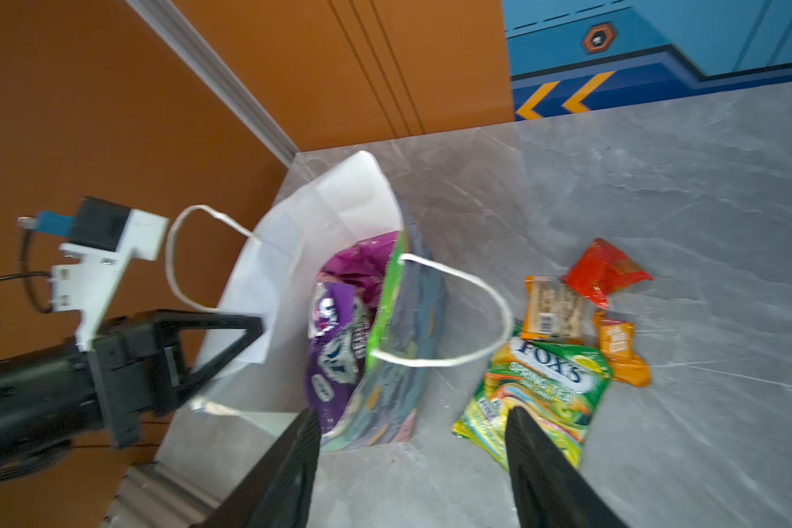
(1) State which side of the image the green crisp packet at pixel (549, 378) should be moved toward to align with the gripper.
a) right
b) left
Solution: b
(2) Quick check: is the orange packet at pixel (616, 332) more than 36 in away from the fingertips on the gripper, as the crow flies?
a) No
b) Yes
Solution: a
